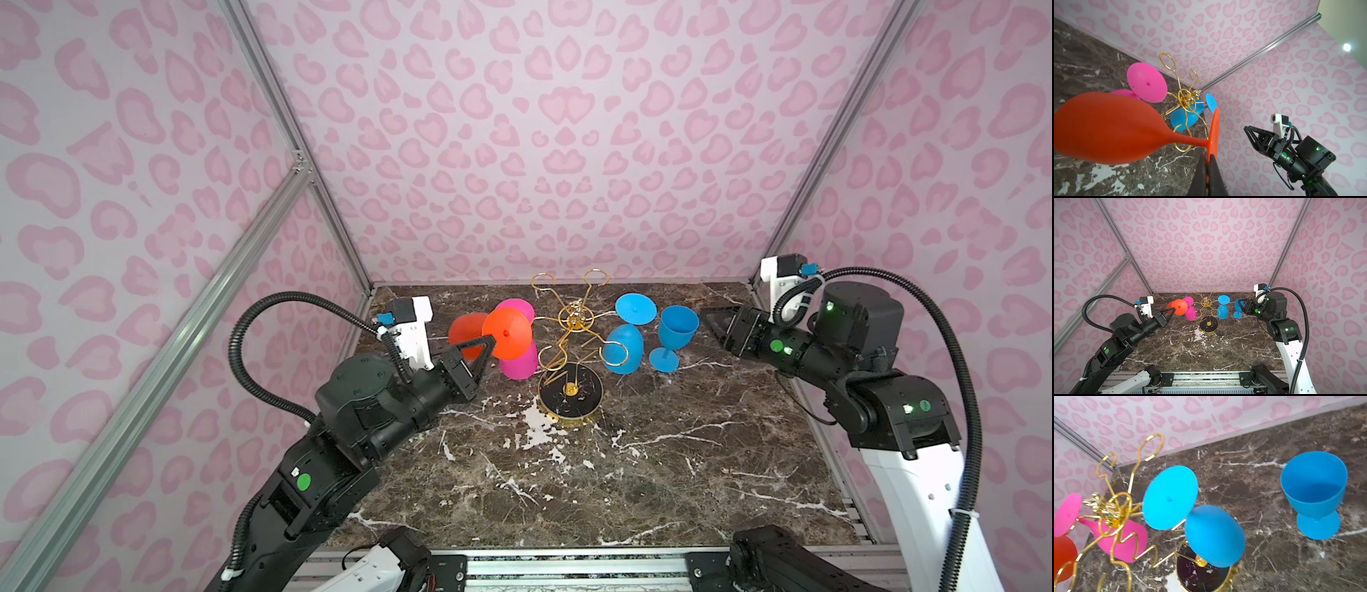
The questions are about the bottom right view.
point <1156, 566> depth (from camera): 56 centimeters
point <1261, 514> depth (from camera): 50 centimeters
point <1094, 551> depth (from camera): 72 centimeters
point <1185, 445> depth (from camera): 76 centimeters
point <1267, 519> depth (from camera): 49 centimeters
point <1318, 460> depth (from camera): 34 centimeters
